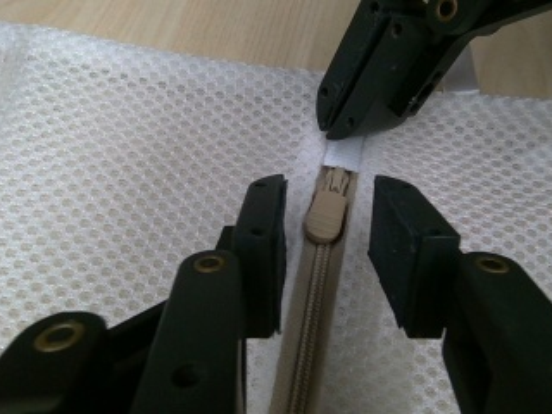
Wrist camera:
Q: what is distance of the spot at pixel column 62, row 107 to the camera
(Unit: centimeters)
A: Somewhere near 13.2 centimetres.
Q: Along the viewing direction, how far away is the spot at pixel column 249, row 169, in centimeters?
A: It's 12.6 centimetres away.
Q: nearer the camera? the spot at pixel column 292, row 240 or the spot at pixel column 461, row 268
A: The spot at pixel column 461, row 268 is closest.
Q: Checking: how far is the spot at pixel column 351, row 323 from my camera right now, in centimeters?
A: Somewhere near 10.8 centimetres.
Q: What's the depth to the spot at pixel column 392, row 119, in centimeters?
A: Estimated at 10.8 centimetres.
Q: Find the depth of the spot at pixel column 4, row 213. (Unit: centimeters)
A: Maybe 12.1 centimetres.
